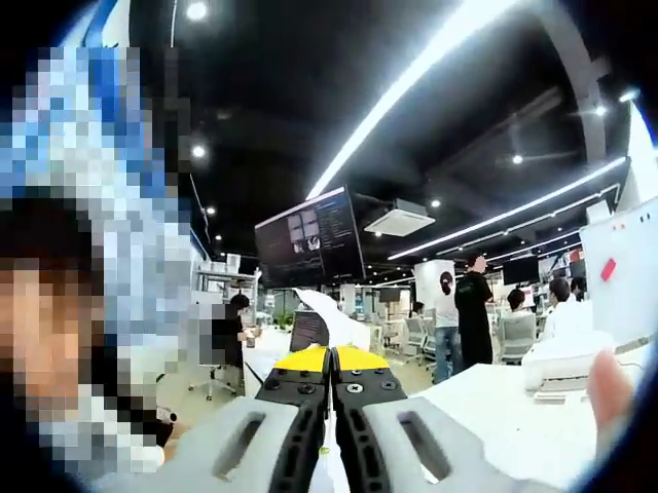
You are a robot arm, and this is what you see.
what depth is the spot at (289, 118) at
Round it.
around 6 ft
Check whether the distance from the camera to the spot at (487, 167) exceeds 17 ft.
no
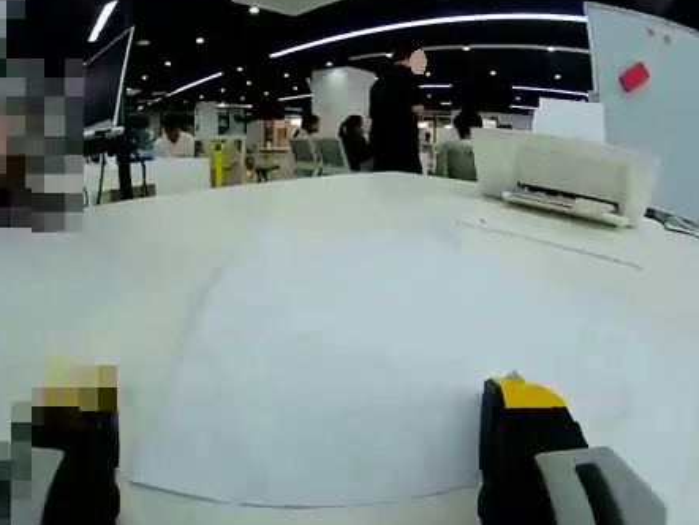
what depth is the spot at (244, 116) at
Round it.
around 16 ft
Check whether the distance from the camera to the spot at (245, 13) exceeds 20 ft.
no
